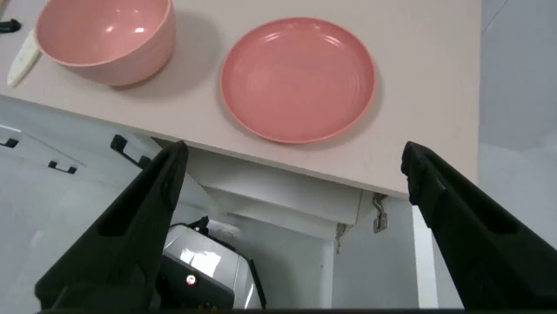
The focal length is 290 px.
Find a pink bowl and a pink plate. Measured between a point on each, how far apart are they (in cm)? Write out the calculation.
Pink bowl: at (107, 37), depth ≈ 36.3 cm
Pink plate: at (298, 75), depth ≈ 33.5 cm
Difference across the image ≈ 25.0 cm
Depth difference = 36.3 − 33.5 = 2.8 cm
Straight-line distance = √(difference across the image² + depth difference²) = √(25.0² + 2.8²) = 25.2 cm
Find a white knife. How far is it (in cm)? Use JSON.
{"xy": [30, 52], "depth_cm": 38.0}
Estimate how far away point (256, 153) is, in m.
0.300
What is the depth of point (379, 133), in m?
0.297
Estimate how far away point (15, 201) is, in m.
1.199
